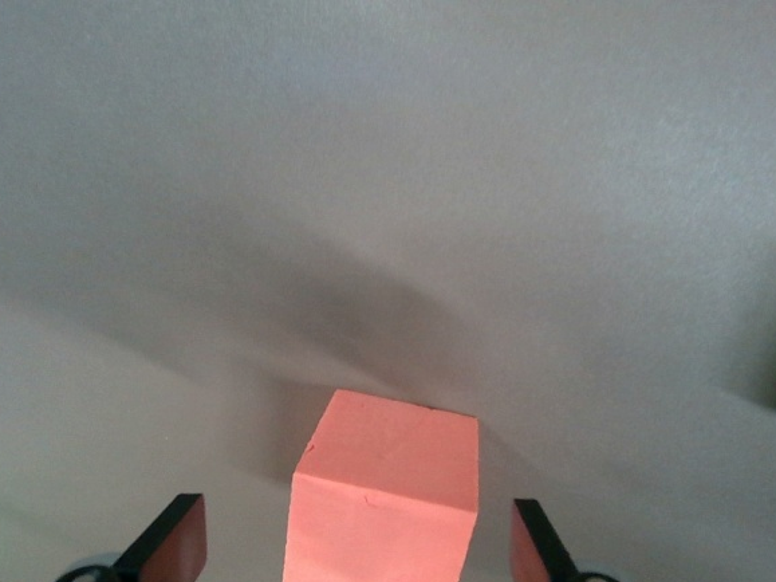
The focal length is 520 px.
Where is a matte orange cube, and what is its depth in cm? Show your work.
Position in the image: (385, 482)
Edge pixels: (292, 489), (471, 527)
Span in the image = sqrt((471 - 292)^2 + (527 - 489)^2) = 183 px
Actual span: about 5.8 cm
Distance from the camera = focal length * actual span / span in the image = 520 * 5.8 / 183 = 16.5 cm
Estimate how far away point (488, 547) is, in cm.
24.3
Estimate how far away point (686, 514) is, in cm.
22.2
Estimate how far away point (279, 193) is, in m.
0.196
